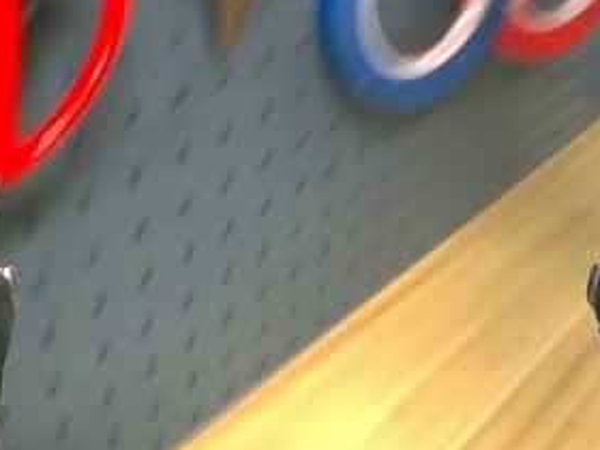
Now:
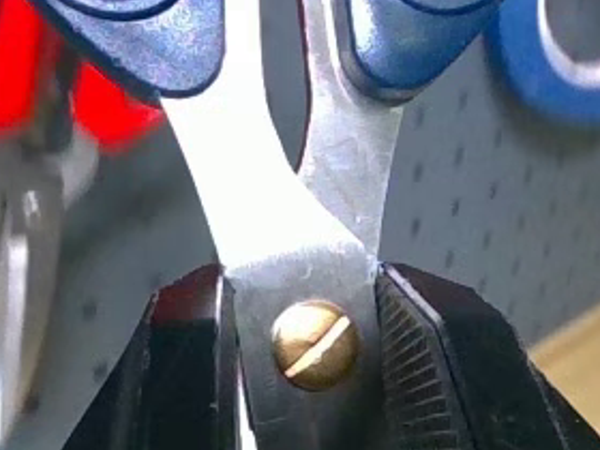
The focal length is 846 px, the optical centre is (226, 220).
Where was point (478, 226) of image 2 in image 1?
[320, 201]
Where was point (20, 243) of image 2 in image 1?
out of view
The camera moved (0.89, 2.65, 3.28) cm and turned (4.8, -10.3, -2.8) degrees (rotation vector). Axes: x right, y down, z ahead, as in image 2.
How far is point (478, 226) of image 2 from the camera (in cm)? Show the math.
In image 1: (320, 201)
Lens distortion: small
Without the rotation = (320, 201) rotated by (-4.8, 10.3, 2.8) degrees = (478, 281)
Shift in y = 281 − 226 = 55 px
Pixels from centre = 281 − 220 = 61 px
Depth = (focal length × move down − pixels from centre × move ahead) / shift = (846 × 2.65 − 61 × 3.28) / 55 = (2241.9 − 200.08) / 55 = 2041.82 / 55 = 37.1 cm
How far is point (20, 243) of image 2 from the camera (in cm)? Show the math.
In image 1: out of view, so can't triangulate
Depth ≈ 20.9 cm
